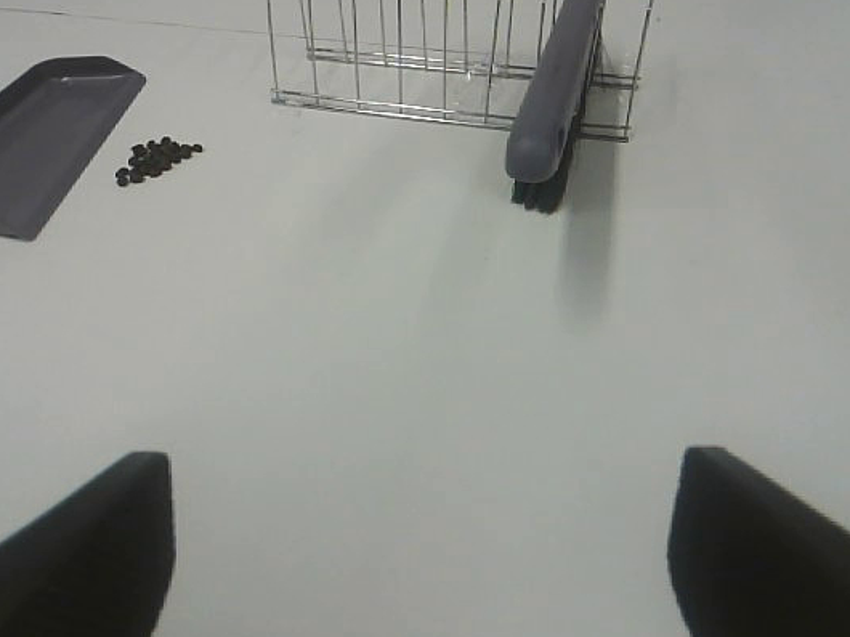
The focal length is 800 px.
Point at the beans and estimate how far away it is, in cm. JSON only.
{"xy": [159, 159], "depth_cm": 61.5}
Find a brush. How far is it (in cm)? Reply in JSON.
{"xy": [555, 82], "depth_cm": 48.7}
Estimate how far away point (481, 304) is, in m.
0.507
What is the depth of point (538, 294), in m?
0.514
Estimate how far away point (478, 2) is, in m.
0.798
